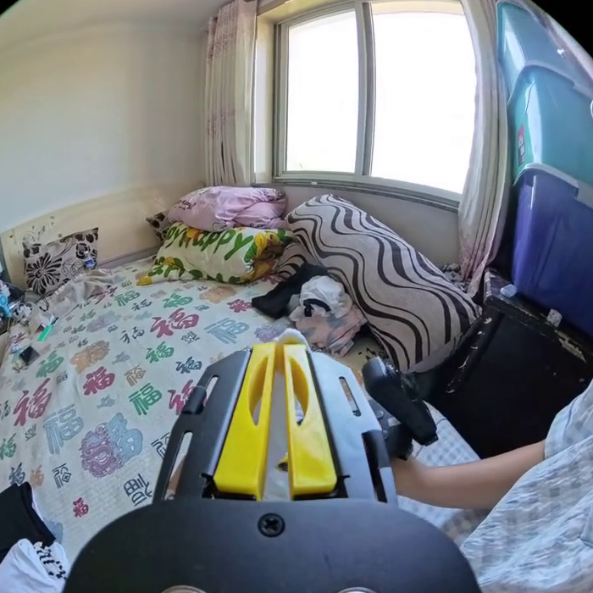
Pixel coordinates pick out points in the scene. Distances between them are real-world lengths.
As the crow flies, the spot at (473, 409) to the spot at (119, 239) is 3.3 m.
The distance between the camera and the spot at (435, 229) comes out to 1.5 m.
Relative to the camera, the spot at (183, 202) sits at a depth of 2.1 m.
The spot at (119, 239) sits 2.3 m from the camera.
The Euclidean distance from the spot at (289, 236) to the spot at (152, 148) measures 2.1 m.
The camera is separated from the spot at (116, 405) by 0.7 m.
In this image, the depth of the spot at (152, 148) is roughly 2.3 m.
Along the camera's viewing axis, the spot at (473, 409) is 0.7 m out.
